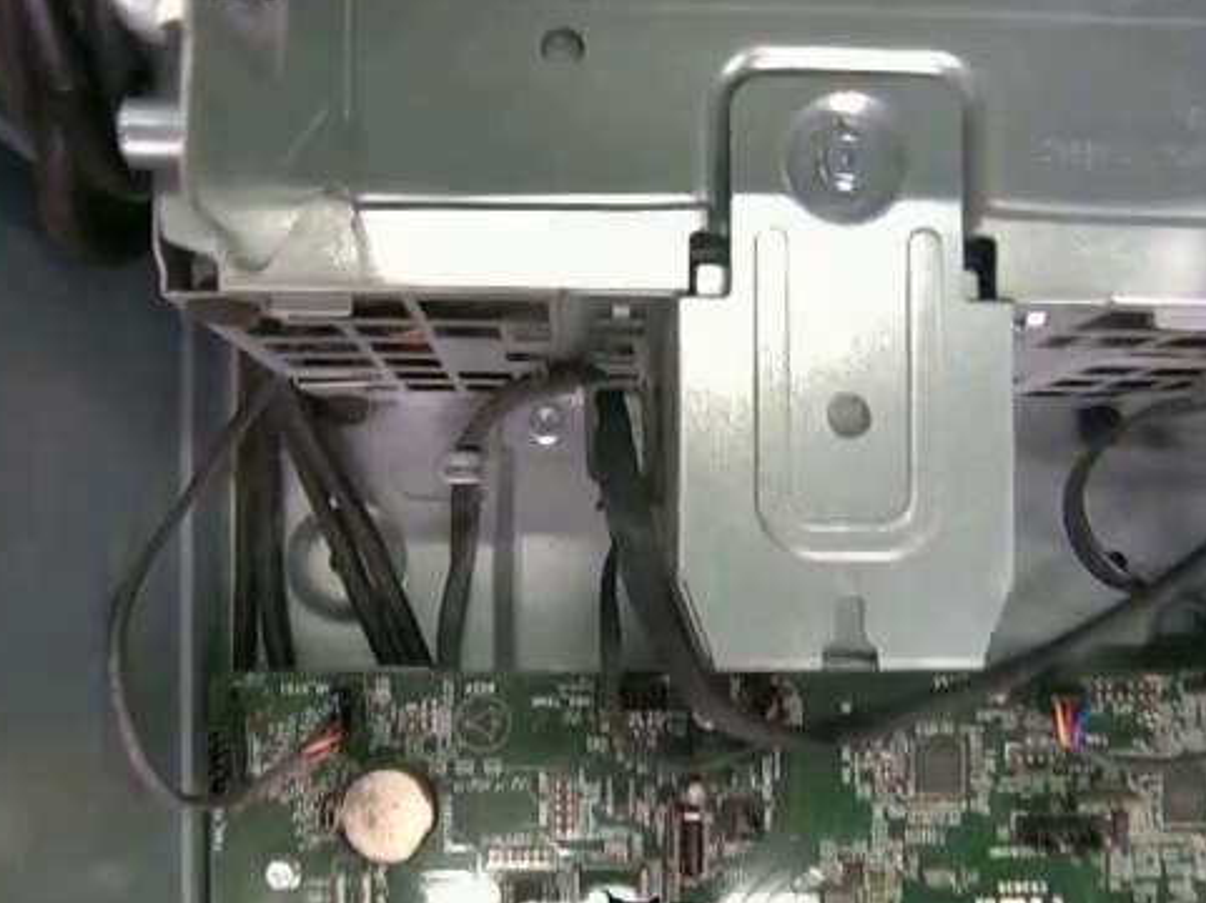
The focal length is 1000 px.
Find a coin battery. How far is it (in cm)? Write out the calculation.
Pixel: (384, 816)
Endpoints: (359, 855), (413, 773)
Size in the image = √((413 − 359)² + (855 − 773)²) = 98 px
Real size ≈ 2.1 cm
Depth = focal length × real size / size in the image = 1000 × 2.1 / 98 = 21.4 cm
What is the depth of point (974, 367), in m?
0.143
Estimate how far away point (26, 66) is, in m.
0.127
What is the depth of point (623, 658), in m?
0.228
